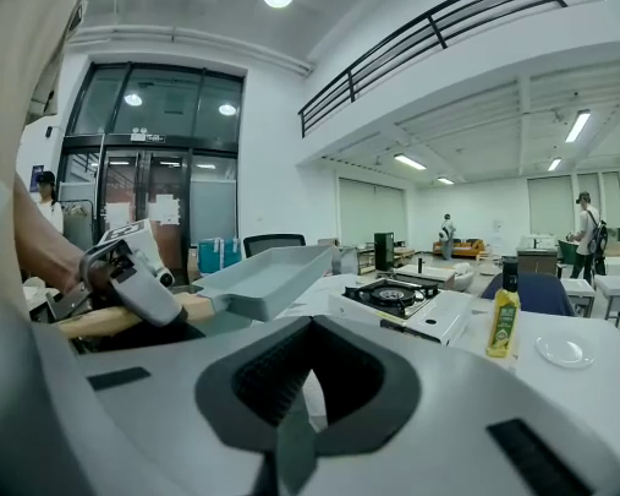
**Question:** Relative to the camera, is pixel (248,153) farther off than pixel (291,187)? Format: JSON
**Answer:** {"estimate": false}

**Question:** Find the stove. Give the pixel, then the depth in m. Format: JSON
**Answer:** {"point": [391, 296], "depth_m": 0.5}

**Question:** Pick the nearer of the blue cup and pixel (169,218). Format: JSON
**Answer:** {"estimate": null}

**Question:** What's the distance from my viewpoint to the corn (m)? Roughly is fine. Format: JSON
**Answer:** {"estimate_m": null}

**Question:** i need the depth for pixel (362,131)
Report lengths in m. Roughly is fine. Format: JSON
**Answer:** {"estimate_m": 2.3}

